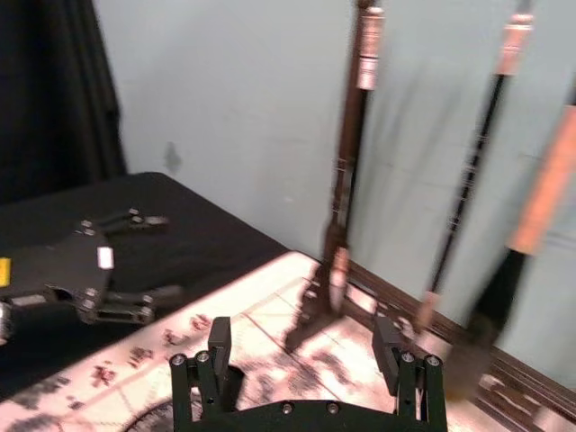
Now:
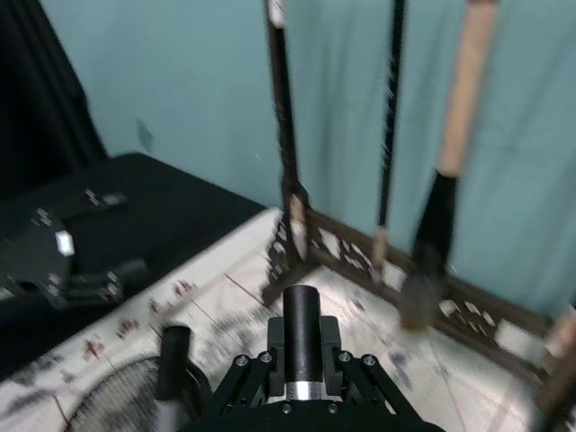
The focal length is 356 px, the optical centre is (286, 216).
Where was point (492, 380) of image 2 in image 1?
out of view
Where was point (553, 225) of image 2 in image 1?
out of view
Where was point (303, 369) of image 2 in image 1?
out of view
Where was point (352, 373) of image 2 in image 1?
on the gripper
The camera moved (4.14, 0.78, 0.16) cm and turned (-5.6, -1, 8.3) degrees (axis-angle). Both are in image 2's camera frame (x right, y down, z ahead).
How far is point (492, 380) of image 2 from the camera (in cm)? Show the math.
In image 1: out of view, so can't triangulate
Depth ≈ 26.7 cm
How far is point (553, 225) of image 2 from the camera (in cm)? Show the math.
In image 1: out of view, so can't triangulate
Depth ≈ 27.7 cm
